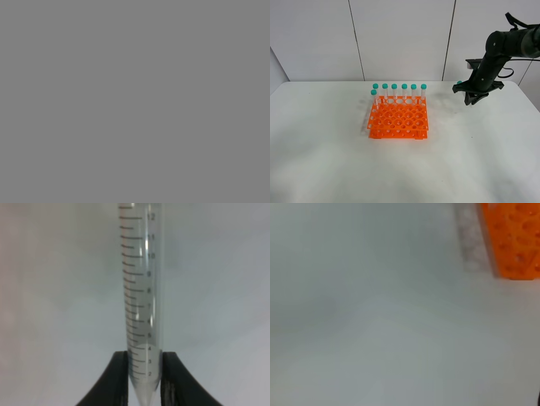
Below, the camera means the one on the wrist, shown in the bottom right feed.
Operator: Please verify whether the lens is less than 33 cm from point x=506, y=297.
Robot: No.
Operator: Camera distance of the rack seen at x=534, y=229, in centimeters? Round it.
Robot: 48 cm.
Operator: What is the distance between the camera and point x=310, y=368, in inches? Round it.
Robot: 15 in.
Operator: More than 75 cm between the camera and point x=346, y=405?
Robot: No.
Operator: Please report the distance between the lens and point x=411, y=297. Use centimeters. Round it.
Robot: 46 cm.
